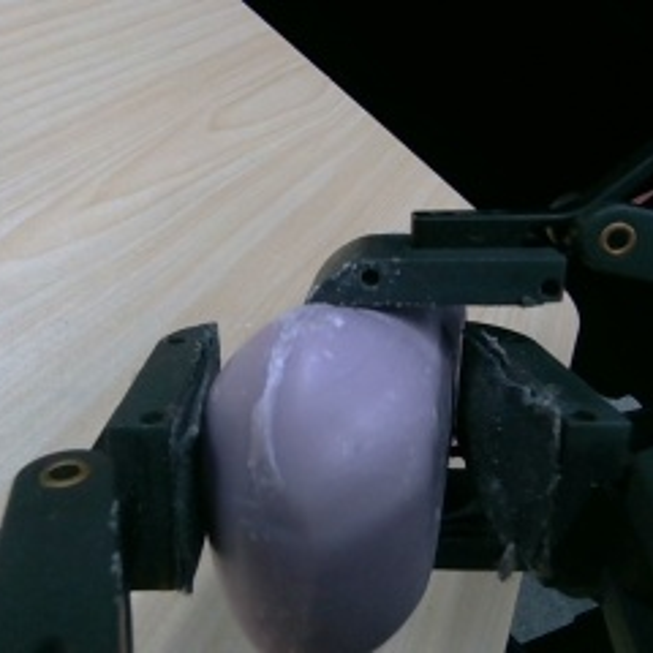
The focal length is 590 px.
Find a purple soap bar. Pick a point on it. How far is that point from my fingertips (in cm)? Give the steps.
Where the fingertips would meet: pixel (347, 366), depth ≈ 11.4 cm
Purple soap bar: pixel (330, 401), depth ≈ 7.4 cm
Ahead = object depth - fingertip depth = 7.4 - 11.4 = -4.0 cm
Right of the fingertips ≈ -0.5 cm
Down from the fingertips ≈ 0.2 cm
Distance = √(ahead² + right² + down²) = √((-4.0)² + (-0.5)² + 0.2²) = 4.0 cm
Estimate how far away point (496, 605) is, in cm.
25.1
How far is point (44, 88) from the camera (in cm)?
27.8
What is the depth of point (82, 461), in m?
0.07
